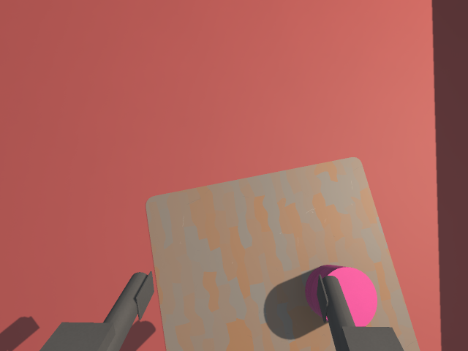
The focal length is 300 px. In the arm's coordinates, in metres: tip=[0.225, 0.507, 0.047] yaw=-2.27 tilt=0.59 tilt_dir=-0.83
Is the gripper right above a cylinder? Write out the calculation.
Cylinder: pixel (352, 288)
Where the gripper would land: (232, 269)
Offset right in the image ≈ 0.094 m
Offset up in the image ≈ -0.010 m
Image right, in the arm's axes = (cos(yaw), sin(yaw)) = (cos(-2.27), sin(-2.27)) = (-0.644, -0.765)
Image up, in the arm's axes = (-sin(yaw), cos(yaw)) = (0.765, -0.644)
Move = offset right × image right + offset up × image up = 0.094 × (-0.644, -0.765) + (-0.010) × (0.765, -0.644) = (-0.068, -0.065) m
Goal = tip + move = (0.225, 0.507) + (-0.068, -0.065) = (0.157, 0.442) m
Length of the move = √((-0.068)² + (-0.065)²) = 0.094 m
Lined up (within 0.02 m)? 0.094 ≥ 0.02, so no
